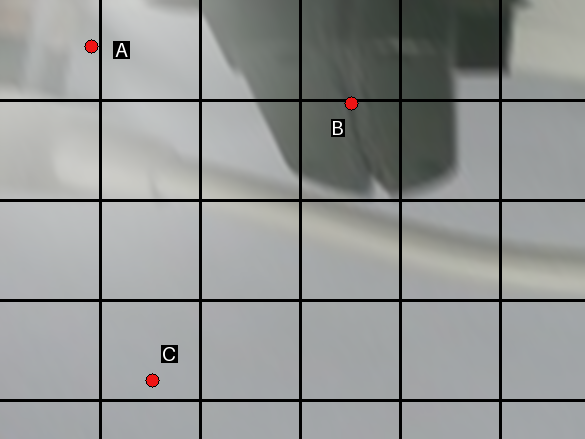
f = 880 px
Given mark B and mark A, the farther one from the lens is mark A.
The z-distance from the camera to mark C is 0.23 meters.
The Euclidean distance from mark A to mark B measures 0.10 meters.
